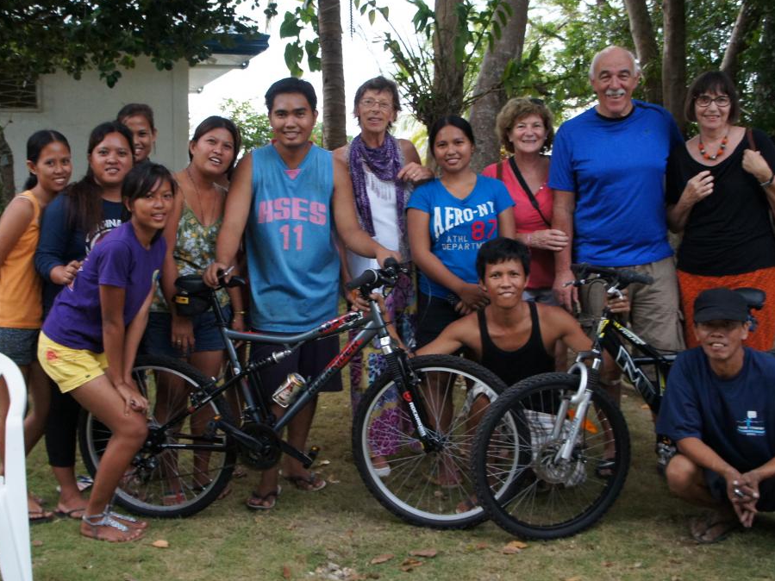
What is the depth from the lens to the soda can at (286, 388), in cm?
427.3
